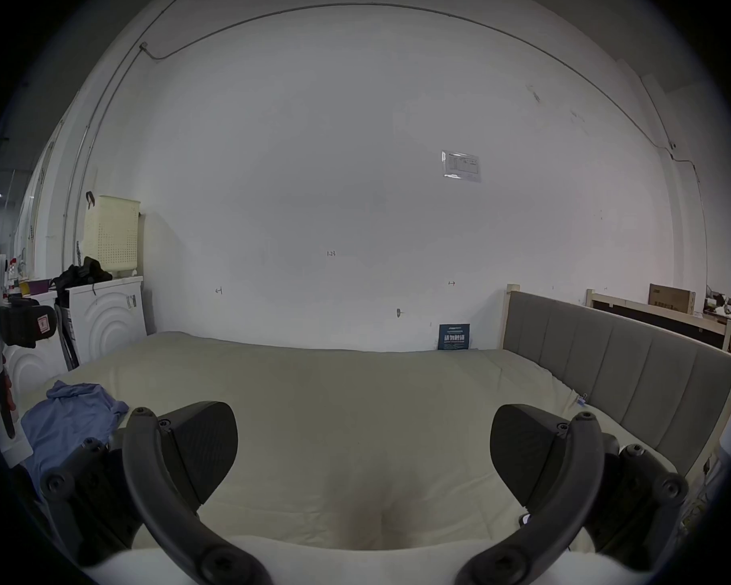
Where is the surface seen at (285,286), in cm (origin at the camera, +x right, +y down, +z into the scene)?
(-41.1, -3.0, 112.2)

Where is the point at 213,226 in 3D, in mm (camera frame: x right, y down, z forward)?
(-862, -371, 1071)

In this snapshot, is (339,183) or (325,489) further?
(339,183)

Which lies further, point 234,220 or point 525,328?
point 234,220

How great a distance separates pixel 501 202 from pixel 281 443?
145.0 centimetres

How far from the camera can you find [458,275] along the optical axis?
1132 mm

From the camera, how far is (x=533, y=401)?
542mm

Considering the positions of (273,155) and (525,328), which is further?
(273,155)

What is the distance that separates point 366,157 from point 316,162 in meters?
0.260

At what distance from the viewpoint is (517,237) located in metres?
1.108

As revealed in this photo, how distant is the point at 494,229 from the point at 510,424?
1287 millimetres

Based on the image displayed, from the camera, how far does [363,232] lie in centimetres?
109.5

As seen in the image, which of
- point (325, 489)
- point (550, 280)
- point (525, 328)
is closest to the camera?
point (325, 489)

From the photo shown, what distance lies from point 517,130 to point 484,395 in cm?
156.5

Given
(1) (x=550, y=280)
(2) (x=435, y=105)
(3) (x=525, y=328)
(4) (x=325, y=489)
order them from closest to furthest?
(4) (x=325, y=489) → (3) (x=525, y=328) → (2) (x=435, y=105) → (1) (x=550, y=280)

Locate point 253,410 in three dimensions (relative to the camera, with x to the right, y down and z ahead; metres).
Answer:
(-0.324, 0.339, 0.551)

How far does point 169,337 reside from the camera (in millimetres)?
990

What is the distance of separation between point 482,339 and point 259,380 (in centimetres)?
114.4

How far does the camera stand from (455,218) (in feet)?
3.586

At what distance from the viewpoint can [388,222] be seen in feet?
3.580

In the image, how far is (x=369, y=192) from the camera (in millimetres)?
1070

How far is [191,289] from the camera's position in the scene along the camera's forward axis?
1116 mm

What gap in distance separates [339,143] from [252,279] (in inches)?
33.61
